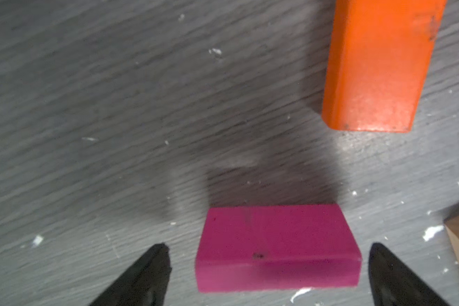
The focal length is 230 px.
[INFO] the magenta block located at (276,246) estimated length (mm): 59
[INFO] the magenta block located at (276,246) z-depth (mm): 87
